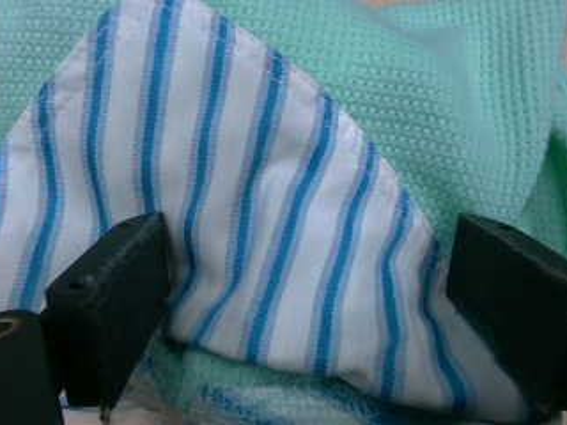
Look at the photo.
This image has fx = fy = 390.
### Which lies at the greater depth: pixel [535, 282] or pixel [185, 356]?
pixel [185, 356]

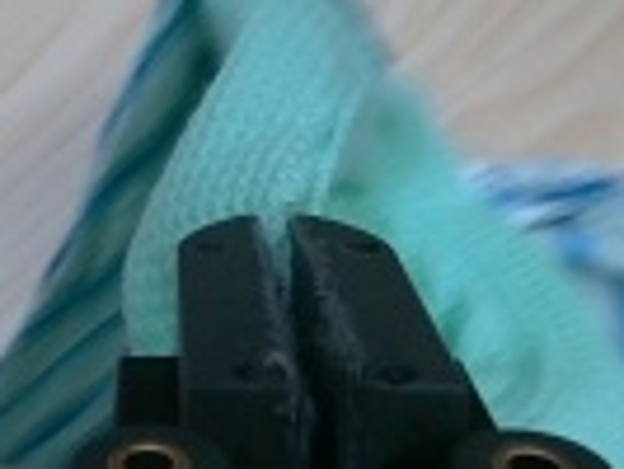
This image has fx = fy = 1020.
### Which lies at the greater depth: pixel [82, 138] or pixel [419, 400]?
pixel [82, 138]

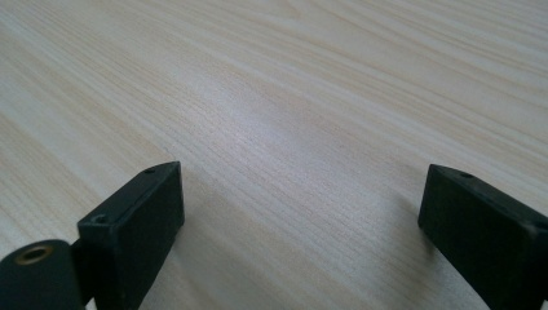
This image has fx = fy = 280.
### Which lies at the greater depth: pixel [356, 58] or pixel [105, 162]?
pixel [356, 58]

